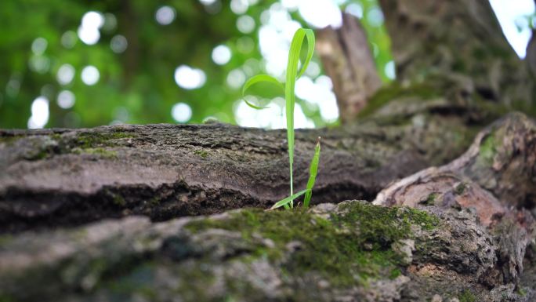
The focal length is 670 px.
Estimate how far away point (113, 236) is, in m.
0.24
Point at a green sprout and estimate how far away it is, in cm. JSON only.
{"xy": [289, 110], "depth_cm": 34.1}
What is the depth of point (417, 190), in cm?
38.3
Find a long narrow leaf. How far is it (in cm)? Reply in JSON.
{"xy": [292, 85], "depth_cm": 34.0}
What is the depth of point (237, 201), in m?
0.35
